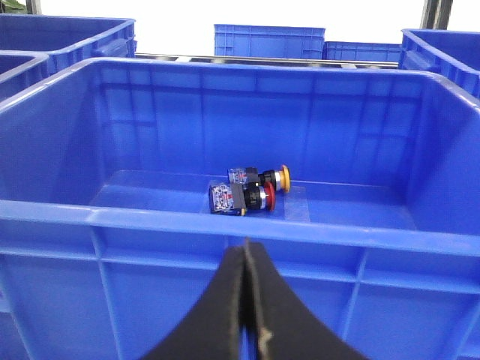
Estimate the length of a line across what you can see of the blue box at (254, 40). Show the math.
Physical size ≈ 41.2 cm
Edges: (215, 39), (322, 43)
Apparent size = √((322 - 215)² + (43 - 39)²) = 107 px
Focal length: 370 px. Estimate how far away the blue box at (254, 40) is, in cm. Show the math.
Depth = focal length · physical size / apparent size = 370 · 41.2 / 107 = 142.5 cm
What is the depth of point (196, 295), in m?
0.213
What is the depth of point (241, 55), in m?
1.443
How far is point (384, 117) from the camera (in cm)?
46.4
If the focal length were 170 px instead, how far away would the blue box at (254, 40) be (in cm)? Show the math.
Depth = focal length · physical size / apparent size = 170 · 41.2 / 107 = 65.5 cm
